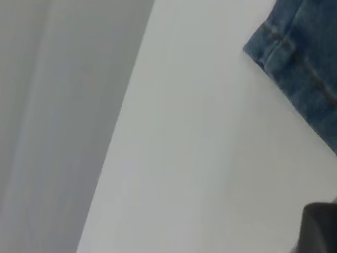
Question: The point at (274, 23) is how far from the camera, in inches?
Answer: 11.5 in

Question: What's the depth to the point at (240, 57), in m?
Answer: 0.310 m

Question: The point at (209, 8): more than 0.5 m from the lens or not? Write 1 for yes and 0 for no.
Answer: 0

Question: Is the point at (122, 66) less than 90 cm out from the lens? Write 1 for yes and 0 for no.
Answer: 1

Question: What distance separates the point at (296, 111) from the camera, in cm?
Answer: 29.0 cm

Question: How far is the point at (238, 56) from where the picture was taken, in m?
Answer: 0.311 m

